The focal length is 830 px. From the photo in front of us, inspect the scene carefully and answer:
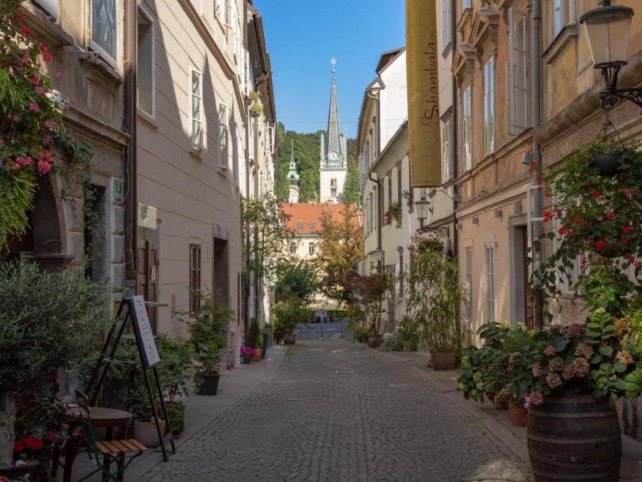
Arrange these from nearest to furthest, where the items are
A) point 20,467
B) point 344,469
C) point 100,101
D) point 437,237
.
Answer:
1. point 20,467
2. point 344,469
3. point 100,101
4. point 437,237

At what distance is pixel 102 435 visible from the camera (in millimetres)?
7339

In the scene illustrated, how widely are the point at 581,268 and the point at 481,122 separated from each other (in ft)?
28.0

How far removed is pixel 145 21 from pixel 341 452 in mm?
6034

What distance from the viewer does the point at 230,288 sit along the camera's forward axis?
18.0 m

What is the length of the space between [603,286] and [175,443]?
174 inches

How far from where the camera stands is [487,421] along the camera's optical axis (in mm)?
9364

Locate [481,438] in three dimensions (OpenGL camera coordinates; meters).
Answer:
(1.63, -1.99, -8.38)

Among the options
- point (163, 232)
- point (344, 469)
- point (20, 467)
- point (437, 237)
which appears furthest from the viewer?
point (437, 237)

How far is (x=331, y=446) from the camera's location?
8.30 metres

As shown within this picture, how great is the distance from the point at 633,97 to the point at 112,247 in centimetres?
547

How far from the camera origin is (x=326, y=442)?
27.9 feet

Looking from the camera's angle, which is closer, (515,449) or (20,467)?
(20,467)

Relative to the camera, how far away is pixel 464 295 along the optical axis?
644 inches

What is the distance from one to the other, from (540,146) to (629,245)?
15.5 ft

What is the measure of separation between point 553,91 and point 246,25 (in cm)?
1396

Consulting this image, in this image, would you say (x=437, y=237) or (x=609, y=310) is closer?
(x=609, y=310)

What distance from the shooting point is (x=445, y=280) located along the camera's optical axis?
1610 cm

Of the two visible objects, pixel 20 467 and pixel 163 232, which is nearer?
pixel 20 467

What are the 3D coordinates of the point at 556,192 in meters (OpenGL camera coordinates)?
(2.08, 0.43, -7.29)

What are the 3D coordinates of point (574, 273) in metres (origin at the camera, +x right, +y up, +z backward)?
(3.06, -0.39, -9.94)

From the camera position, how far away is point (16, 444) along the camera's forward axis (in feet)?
18.1

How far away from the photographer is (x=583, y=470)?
577 cm
